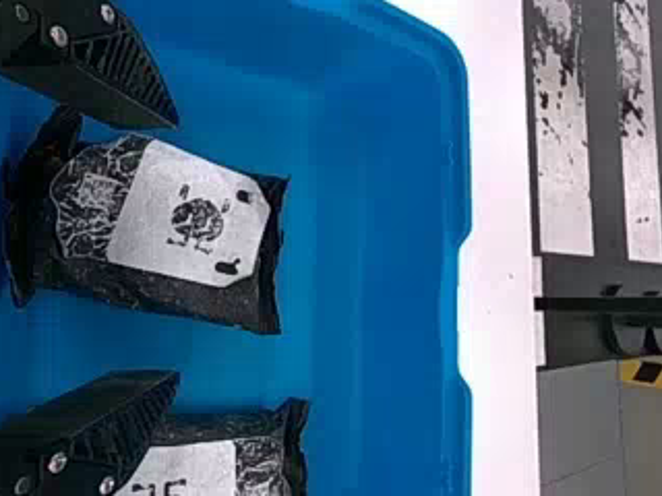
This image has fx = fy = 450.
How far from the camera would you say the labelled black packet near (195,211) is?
205 millimeters

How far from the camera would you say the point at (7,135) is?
185 millimeters

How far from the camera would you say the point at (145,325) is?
225 millimeters

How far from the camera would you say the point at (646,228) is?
2205 millimeters

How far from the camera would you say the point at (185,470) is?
198 millimeters

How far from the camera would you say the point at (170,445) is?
200 millimeters

